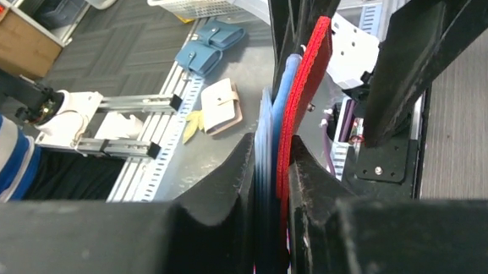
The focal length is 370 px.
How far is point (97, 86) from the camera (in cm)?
266.6
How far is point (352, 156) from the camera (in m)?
0.555
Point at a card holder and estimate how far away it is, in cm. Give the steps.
Position in the image: (197, 58)
Opposite edges: (192, 72), (204, 44)
Size in the image = √((204 - 192)² + (72 - 44)²) = 30 px
True size ≈ 7.2 cm
Distance from the camera = focal length × true size / size in the image = 370 × 7.2 / 30 = 88.8 cm
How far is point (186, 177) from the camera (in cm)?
68.5
